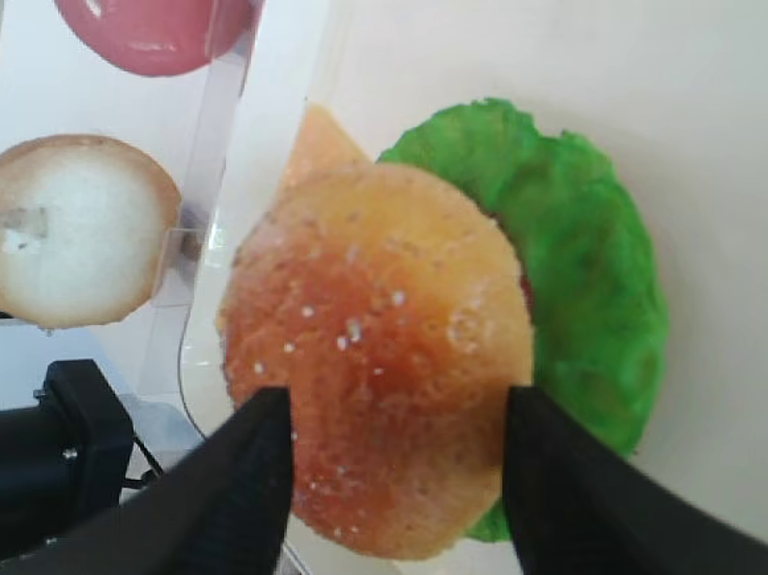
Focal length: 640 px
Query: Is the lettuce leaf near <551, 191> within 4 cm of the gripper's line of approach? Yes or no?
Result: no
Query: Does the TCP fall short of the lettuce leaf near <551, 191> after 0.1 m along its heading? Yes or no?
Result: no
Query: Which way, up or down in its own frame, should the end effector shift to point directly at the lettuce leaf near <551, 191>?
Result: up
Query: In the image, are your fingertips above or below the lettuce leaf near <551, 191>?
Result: below
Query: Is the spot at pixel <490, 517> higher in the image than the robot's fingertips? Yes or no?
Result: no
